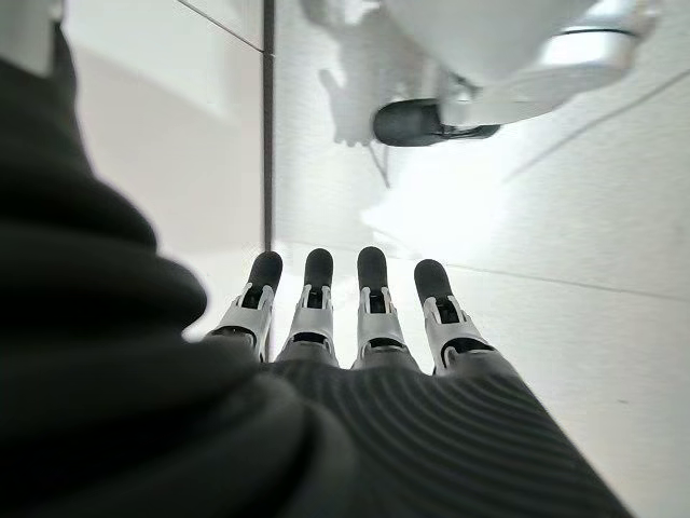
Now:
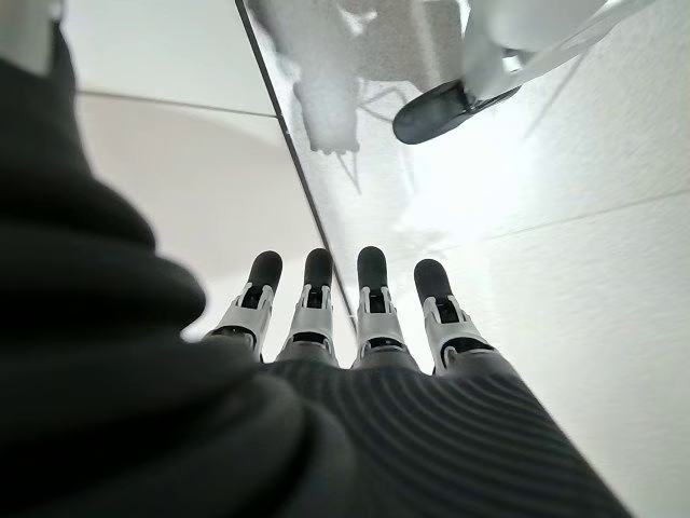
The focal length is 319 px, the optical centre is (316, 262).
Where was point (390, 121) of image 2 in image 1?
[371, 114]
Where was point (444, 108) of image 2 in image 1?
[421, 122]
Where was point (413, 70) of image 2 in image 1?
[411, 74]
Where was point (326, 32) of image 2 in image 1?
out of view
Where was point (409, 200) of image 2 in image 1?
[361, 196]
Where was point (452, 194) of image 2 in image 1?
[400, 207]
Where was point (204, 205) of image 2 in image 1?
[128, 98]
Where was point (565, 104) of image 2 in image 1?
[526, 167]
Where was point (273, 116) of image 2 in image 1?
[259, 52]
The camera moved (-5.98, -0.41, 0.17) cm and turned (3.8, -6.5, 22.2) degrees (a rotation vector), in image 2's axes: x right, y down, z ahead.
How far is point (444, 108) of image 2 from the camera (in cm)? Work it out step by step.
Same point in image 1: (421, 122)
Lens distortion: small
With the camera's turn undone = (421, 122) rotated by (-3.8, 6.5, -22.2) degrees = (400, 106)
Parallax in x = 400 - 444 = -44 px
Pixels from centre = 400 - 316 = 84 px
Depth = (focal length · move right - pixels from centre · move ahead) / parallax = (319 · (-5.98) - 84 · 0.17) / (-44) = (-1907.62 - 14.28) / (-44) = -1921.9 / (-44) = 43.7 cm
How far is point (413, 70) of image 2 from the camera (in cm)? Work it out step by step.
Same point in image 1: (411, 74)
Lens distortion: small
With the camera's turn undone = (411, 74) rotated by (-3.8, 6.5, -22.2) degrees = (372, 68)
Parallax in x = 372 - 413 = -41 px
Pixels from centre = 372 - 316 = 56 px
Depth = (focal length · move right - pixels from centre · move ahead) / parallax = (319 · (-5.98) - 56 · 0.17) / (-41) = (-1907.62 - 9.52) / (-41) = -1917.14 / (-41) = 46.8 cm
